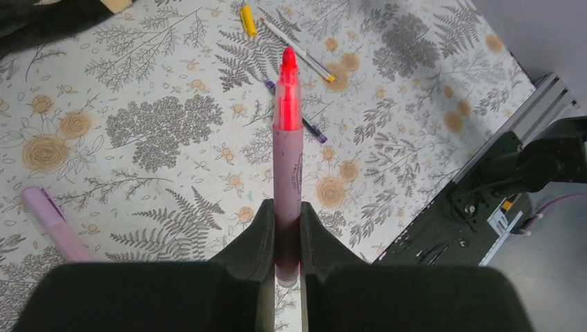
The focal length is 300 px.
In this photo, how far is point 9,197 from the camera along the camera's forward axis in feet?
0.959

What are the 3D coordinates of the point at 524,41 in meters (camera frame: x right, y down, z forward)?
(0.476, -0.266, 0.611)

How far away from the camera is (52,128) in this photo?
31.6 centimetres

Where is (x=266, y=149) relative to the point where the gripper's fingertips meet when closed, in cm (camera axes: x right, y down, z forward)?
(-3.4, -4.4, 23.5)

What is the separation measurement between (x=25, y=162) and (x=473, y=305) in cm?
40.1

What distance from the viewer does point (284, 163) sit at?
0.107m

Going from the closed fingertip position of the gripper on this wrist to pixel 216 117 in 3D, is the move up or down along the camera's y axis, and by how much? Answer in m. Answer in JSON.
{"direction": "up", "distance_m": 0.083}

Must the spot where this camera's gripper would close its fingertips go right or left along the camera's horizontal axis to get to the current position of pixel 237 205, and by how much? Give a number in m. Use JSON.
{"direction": "left", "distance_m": 0.067}

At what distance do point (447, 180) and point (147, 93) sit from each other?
44.2 cm

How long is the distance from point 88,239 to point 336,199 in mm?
287

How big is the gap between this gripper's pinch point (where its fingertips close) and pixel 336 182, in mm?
261

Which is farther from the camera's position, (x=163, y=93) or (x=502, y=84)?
(x=502, y=84)

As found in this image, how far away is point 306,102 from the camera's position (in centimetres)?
41.7

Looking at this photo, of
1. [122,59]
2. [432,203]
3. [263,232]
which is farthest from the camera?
[432,203]

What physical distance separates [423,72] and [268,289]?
504mm

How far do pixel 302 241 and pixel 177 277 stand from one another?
6.4 centimetres

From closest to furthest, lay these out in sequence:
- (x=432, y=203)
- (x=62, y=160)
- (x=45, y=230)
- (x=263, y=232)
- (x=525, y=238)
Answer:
(x=263, y=232), (x=45, y=230), (x=62, y=160), (x=432, y=203), (x=525, y=238)

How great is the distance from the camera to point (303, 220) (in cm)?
11.5

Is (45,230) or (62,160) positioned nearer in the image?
(45,230)

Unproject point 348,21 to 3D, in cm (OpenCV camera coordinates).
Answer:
(8.5, -23.6, 47.1)

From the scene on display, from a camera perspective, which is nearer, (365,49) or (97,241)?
(97,241)

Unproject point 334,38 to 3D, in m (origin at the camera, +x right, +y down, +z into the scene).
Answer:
(0.061, -0.201, 0.456)

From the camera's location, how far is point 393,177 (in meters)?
0.434

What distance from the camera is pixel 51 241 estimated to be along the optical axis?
295 millimetres

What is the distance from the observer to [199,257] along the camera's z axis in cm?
33.3

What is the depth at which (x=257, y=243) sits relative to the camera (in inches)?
3.64

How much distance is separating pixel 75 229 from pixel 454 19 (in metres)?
0.672
